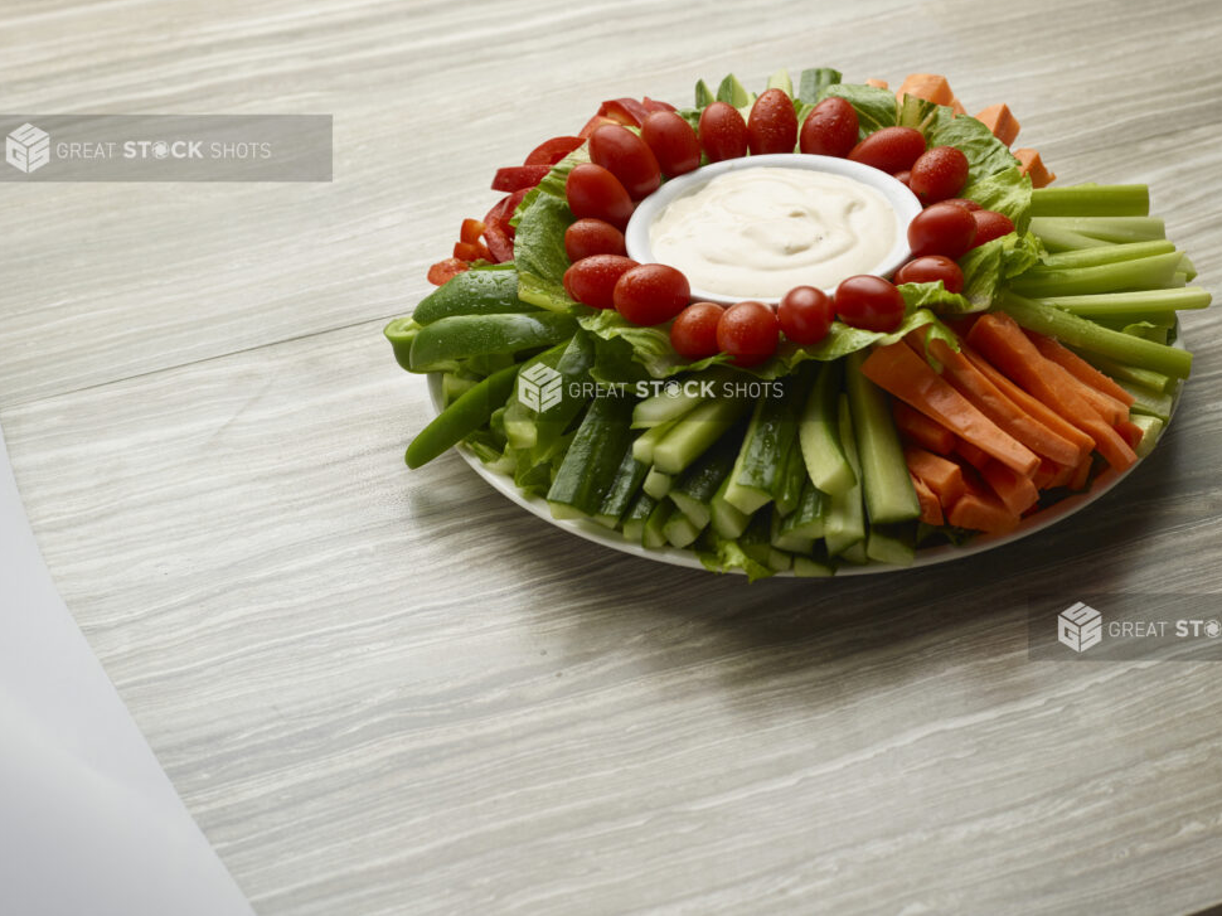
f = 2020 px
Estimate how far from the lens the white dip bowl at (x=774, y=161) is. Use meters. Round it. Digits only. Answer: 0.92
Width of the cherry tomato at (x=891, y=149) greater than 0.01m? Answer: Yes
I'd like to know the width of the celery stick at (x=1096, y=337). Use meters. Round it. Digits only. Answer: 0.01
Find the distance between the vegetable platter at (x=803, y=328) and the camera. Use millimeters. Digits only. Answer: 796
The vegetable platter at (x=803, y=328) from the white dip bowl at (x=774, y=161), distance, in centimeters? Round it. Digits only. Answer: 14
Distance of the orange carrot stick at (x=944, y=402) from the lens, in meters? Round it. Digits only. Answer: 0.79
